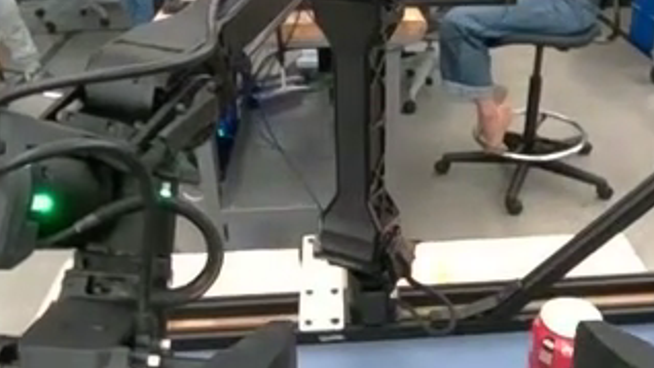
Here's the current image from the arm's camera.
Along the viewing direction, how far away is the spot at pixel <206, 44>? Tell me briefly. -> I'd estimate 410 millimeters.
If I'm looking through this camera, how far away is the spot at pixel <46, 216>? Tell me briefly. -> The camera is 340 millimeters from the spot at pixel <46, 216>.
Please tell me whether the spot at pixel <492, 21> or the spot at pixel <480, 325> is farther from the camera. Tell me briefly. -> The farther one is the spot at pixel <492, 21>.
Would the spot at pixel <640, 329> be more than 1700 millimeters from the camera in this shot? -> No
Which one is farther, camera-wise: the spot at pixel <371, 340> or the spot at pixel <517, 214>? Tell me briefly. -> the spot at pixel <517, 214>
